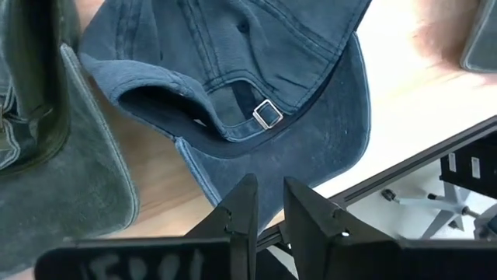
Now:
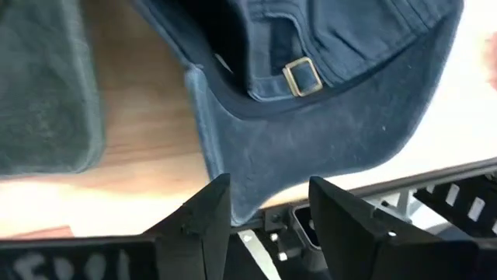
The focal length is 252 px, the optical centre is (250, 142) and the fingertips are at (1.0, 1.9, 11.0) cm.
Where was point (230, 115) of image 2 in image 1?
[215, 158]
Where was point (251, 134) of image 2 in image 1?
[240, 166]
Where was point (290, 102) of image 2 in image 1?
[264, 135]
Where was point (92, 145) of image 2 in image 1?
[132, 205]
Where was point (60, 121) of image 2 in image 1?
[109, 194]
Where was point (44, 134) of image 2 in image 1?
[100, 206]
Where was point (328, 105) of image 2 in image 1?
[295, 128]
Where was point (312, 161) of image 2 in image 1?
[302, 173]
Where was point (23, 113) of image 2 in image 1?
[85, 196]
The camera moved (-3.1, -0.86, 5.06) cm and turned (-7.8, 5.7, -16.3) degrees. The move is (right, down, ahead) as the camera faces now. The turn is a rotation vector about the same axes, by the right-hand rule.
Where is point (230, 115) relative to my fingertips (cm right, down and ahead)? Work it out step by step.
Same point in image 1: (215, 158)
Lens distortion: small
With the camera's turn undone = (215, 158) rotated by (7.8, -5.7, 16.3) degrees = (191, 110)
Shift in x = 191 − 230 = -39 px
Pixels from centre = 191 − 250 = -59 px
Depth = (focal length × move right − pixels from centre × move ahead) ÷ shift = (252 × (-3.1) − (-59) × 5.06) ÷ (-39) = (-781.2 − (-298.54)) ÷ (-39) = -482.66 ÷ (-39) = 12.4 cm
Right of the camera = (x − centre x) × depth ÷ focal length = (230 − 250) × 12.4 ÷ 252 = -1.0 cm
Down from the camera = (y − centre y) × depth ÷ focal length = (115 − 142) × 12.4 ÷ 252 = -1.3 cm
From the fingertips = (right, down, depth) − fingertips = (-1.0, -1.3, 12.4) − (1.0, 1.9, 11.0) = (-2.0, -3.2, 1.4) cm
Is that point where the fingertips would close? no
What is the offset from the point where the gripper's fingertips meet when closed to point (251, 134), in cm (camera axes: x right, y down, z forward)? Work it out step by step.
Same point in image 1: (240, 166)
Lens distortion: small
With the camera's turn undone = (240, 166) rotated by (7.8, -5.7, 16.3) degrees = (214, 125)
Shift in x = 214 − 251 = -37 px
Pixels from centre = 214 − 250 = -36 px
Depth = (focal length × move right − pixels from centre × move ahead) ÷ shift = (252 × (-3.1) − (-36) × 5.06) ÷ (-37) = (-781.2 − (-182.16)) ÷ (-37) = -599.04 ÷ (-37) = 16.2 cm
Right of the camera = (x − centre x) × depth ÷ focal length = (251 − 250) × 16.2 ÷ 252 = 0.1 cm
Down from the camera = (y − centre y) × depth ÷ focal length = (134 − 142) × 16.2 ÷ 252 = -0.5 cm
From the fingertips = (right, down, depth) − fingertips = (0.1, -0.5, 16.2) − (1.0, 1.9, 11.0) = (-0.9, -2.4, 5.2) cm
Is that point where the fingertips would close? no
